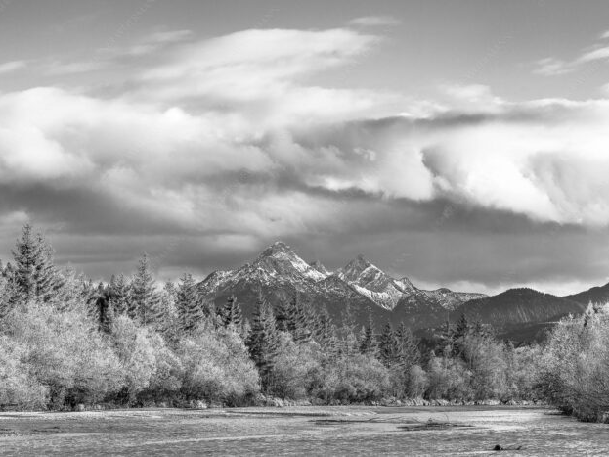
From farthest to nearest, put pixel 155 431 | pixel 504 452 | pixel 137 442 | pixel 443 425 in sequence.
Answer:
pixel 443 425 > pixel 155 431 > pixel 137 442 > pixel 504 452

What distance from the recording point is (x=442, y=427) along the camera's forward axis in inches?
2935

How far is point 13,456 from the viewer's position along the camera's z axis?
136 ft

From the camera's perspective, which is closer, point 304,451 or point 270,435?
point 304,451

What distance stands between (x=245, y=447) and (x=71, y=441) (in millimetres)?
12345

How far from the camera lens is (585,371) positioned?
77565 millimetres

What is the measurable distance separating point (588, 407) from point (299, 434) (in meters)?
31.5

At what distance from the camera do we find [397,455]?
4367cm

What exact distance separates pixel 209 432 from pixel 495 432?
24.1 metres

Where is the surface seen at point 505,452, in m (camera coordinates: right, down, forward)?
(11.54, 12.82, 44.26)

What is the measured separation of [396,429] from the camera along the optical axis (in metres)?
71.5

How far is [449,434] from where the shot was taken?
6164 cm

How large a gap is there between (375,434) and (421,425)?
1641 centimetres

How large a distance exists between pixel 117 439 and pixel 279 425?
25141 mm

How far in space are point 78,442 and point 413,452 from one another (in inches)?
877

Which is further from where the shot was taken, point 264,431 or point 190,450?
point 264,431

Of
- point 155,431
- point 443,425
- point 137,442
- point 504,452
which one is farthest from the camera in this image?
point 443,425

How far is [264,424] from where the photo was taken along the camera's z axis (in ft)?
260

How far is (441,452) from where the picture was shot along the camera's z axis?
44881 millimetres

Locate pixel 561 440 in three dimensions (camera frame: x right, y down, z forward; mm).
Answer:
(17897, 14764, 53725)

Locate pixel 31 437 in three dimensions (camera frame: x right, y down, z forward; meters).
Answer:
(-19.15, 14.69, 54.78)

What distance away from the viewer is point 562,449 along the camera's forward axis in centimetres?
4623

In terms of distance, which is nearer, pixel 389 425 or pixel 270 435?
pixel 270 435
